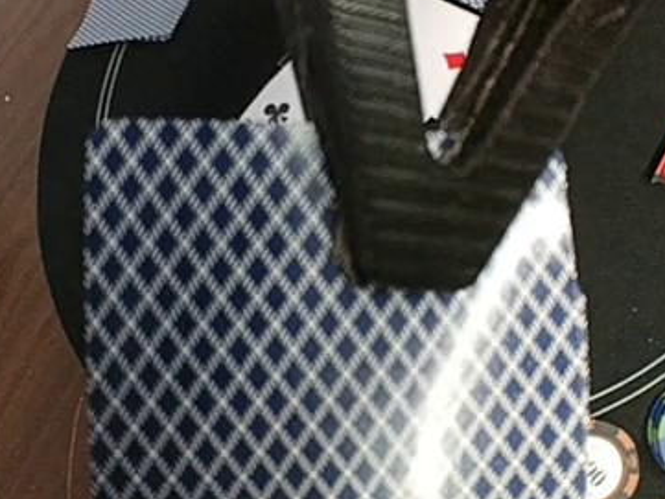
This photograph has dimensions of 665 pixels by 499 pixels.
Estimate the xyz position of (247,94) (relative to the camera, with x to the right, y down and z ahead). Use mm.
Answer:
(-45, -82, 322)

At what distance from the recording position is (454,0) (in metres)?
0.303

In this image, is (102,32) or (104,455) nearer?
(104,455)

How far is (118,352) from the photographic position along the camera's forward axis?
67 millimetres

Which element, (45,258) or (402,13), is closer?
(402,13)

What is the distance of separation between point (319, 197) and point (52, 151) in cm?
33.7

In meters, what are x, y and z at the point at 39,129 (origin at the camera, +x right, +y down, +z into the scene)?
(-0.191, -0.077, 0.369)

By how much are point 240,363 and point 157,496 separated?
0.73 inches

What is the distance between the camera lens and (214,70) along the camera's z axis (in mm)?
334

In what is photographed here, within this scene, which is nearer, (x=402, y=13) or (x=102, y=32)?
(x=402, y=13)

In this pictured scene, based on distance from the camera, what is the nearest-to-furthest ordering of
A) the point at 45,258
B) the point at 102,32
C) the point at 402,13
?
1. the point at 402,13
2. the point at 45,258
3. the point at 102,32

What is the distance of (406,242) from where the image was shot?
69 millimetres

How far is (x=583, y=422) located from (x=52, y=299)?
314 mm

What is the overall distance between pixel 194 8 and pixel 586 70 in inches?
13.18

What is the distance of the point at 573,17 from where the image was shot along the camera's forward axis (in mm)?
65

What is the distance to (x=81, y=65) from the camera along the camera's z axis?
1.219ft

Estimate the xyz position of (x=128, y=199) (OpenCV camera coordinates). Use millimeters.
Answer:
(-24, -6, 69)

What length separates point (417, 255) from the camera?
7.0 centimetres

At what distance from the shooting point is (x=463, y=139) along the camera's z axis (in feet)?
0.239

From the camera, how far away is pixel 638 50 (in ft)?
0.869

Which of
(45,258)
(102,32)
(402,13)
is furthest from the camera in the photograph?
(102,32)

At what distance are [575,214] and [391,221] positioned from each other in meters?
0.209
